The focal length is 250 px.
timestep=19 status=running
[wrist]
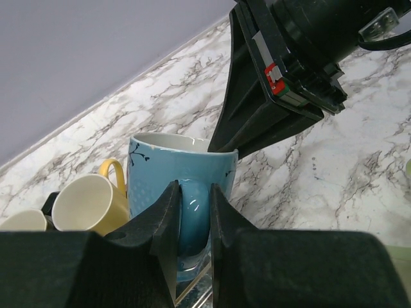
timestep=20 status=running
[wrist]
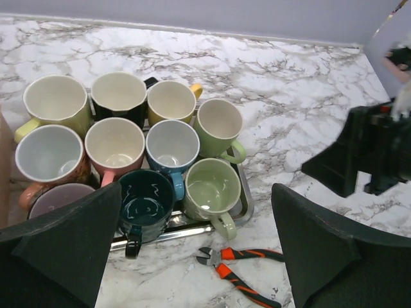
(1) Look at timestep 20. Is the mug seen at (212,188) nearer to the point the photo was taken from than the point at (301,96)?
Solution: Yep.
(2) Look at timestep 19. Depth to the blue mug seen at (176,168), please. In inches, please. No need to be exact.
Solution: 6 inches.
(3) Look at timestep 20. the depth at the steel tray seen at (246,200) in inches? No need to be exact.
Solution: 19 inches.
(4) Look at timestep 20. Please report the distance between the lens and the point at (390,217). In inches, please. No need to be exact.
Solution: 22 inches.
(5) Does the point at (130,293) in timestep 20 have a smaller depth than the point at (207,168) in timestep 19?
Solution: Nope.
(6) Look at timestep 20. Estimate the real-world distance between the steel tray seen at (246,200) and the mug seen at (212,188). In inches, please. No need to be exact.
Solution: 3 inches.
